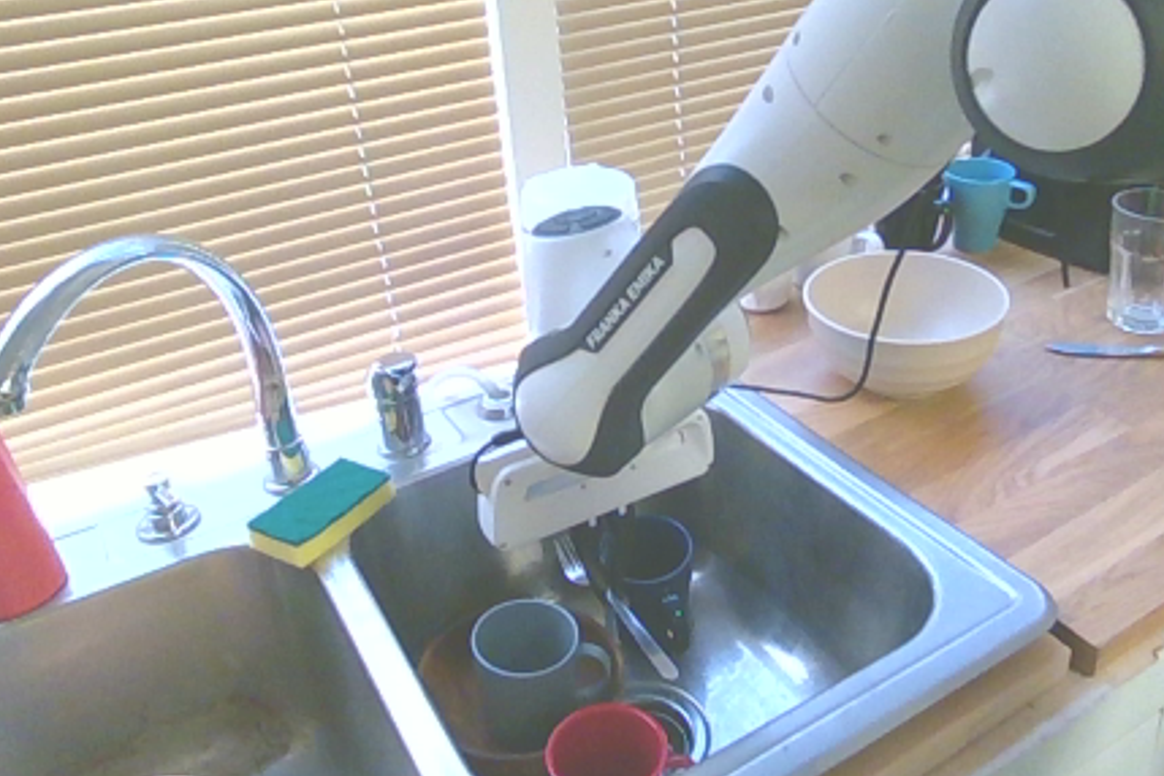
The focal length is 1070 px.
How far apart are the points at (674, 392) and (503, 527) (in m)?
0.218
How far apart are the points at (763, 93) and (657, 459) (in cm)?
39.8
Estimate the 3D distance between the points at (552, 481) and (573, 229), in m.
0.209
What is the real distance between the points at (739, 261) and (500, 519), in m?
0.355
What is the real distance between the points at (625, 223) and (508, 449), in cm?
19.8
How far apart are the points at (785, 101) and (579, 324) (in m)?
0.187
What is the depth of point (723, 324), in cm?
73.1
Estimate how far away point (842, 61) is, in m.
0.529
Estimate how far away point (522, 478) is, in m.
0.816
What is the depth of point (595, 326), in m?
0.636
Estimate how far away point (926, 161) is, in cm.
55.4
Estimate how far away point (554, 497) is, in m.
0.837
